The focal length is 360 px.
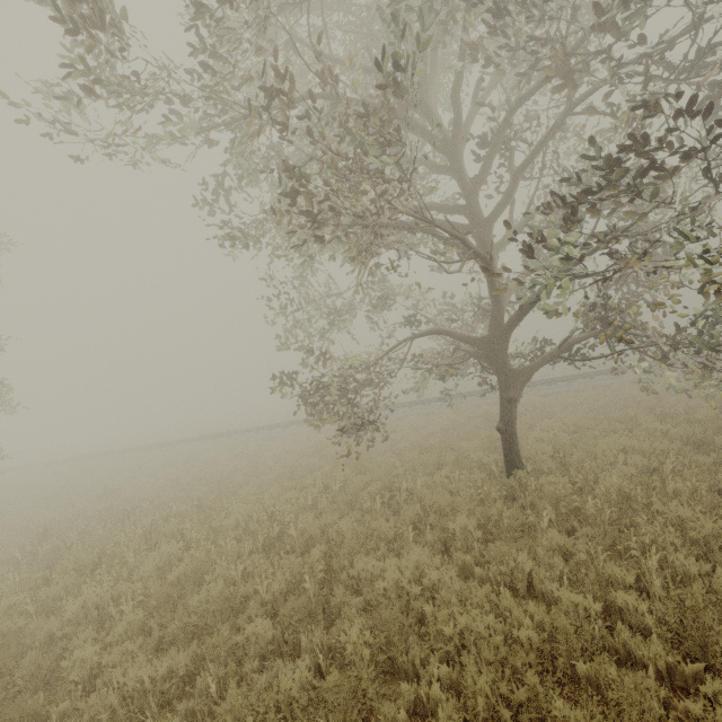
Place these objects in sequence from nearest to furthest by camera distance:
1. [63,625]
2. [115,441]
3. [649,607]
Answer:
[649,607]
[63,625]
[115,441]

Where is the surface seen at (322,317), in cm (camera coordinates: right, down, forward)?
(-144, -161, 1336)

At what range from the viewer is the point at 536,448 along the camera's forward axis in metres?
10.1

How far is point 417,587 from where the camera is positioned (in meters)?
4.98

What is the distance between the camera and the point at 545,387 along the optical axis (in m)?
21.5

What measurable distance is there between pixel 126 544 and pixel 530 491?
877cm

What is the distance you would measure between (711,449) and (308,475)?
10.9 metres

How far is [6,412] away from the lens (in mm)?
13586

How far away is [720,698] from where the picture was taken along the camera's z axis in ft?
9.25

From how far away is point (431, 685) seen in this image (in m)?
3.91

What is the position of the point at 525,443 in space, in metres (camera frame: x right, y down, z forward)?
(5.01, 2.53, 11.01)

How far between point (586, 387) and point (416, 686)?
20.4m

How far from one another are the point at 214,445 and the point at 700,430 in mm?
24078

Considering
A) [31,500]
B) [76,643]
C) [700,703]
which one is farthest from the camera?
[31,500]

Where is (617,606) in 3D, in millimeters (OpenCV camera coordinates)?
(3096, 2960, 4355)

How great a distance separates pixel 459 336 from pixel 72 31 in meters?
8.59

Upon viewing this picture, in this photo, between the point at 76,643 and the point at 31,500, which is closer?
the point at 76,643

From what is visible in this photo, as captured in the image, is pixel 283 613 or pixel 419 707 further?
pixel 283 613

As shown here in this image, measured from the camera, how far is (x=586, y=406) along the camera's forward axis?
1489 cm

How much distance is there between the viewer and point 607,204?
9.09m

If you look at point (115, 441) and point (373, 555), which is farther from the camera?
point (115, 441)
